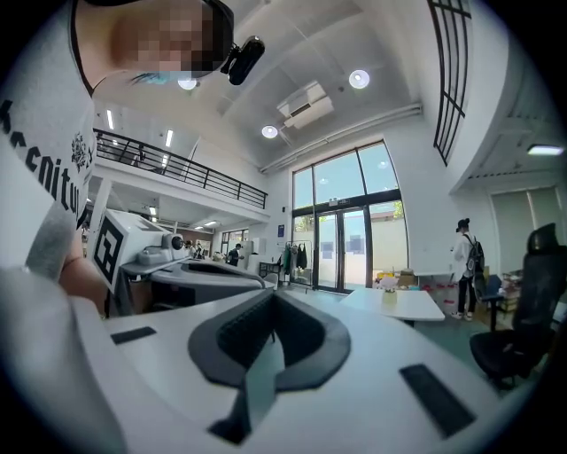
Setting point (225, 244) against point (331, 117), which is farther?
point (225, 244)

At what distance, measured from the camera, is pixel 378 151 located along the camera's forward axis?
3.250 metres

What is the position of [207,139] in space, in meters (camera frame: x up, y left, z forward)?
(3.250, 2.622, 4.163)

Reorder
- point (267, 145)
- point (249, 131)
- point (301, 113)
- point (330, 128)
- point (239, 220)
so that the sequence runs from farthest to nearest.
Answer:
point (239, 220) > point (267, 145) > point (249, 131) > point (330, 128) > point (301, 113)

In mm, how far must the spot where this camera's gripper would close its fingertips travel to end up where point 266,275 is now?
5272

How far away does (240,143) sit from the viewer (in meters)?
4.646

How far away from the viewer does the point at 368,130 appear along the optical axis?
3.212 meters

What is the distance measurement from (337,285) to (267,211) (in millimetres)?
3698

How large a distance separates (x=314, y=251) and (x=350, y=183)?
245.7 centimetres

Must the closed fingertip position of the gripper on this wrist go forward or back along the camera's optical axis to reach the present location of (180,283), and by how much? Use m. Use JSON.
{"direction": "back", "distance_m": 0.020}

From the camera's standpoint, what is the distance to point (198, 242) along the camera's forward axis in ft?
19.580

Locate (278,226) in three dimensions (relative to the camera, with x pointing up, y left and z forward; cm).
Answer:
(-1.3, -3.2, 506.9)

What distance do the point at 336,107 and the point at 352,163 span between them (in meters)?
1.907

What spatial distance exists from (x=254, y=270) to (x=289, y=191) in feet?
10.866

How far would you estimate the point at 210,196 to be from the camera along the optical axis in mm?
3885

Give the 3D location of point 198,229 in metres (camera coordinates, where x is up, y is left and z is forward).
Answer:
(-0.149, 3.920, 6.095)

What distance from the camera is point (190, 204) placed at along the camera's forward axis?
3831 mm

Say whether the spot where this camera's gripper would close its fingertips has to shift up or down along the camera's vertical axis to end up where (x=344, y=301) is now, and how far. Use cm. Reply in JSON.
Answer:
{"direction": "down", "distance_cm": 54.3}

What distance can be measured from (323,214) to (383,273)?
247.5cm

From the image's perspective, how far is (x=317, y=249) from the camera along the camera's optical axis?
420.2 cm

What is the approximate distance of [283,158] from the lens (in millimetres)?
4814

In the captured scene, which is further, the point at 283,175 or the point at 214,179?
the point at 283,175

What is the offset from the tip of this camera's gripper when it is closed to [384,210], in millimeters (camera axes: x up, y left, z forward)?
(485, -2942, 3002)

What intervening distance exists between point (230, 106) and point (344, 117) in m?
3.682

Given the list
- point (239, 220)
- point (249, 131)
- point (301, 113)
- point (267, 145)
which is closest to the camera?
point (301, 113)

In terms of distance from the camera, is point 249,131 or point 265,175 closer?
point 249,131

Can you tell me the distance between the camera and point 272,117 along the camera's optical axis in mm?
3757
